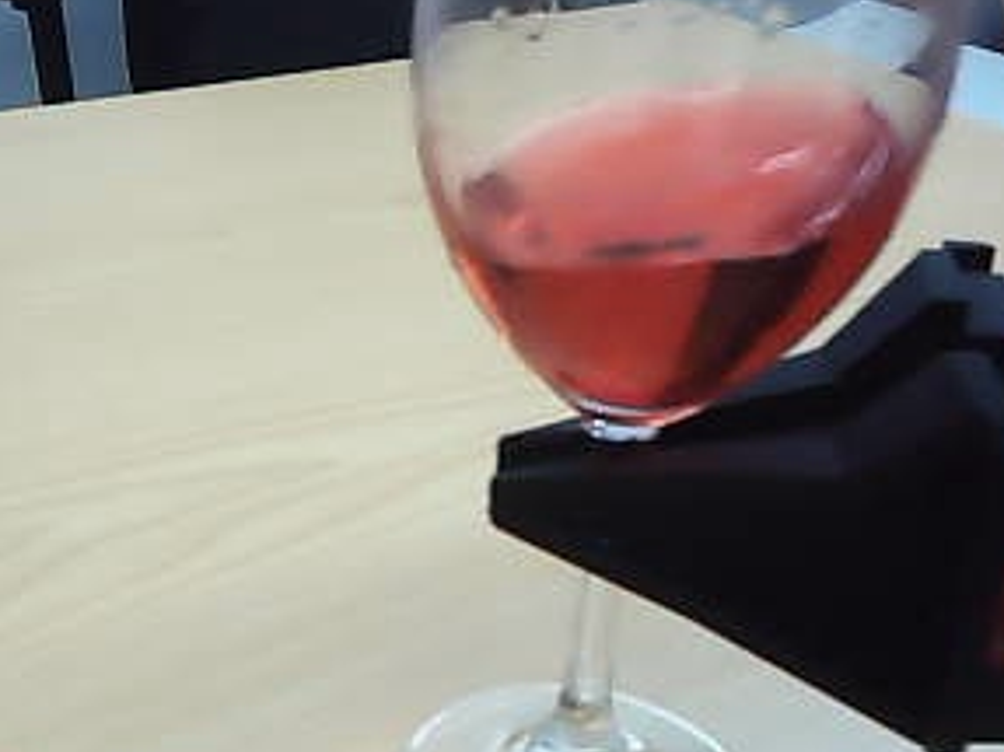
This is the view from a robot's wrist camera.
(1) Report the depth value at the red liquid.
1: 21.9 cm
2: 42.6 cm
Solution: 1
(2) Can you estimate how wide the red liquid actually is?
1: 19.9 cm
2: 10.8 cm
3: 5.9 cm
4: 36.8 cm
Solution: 3
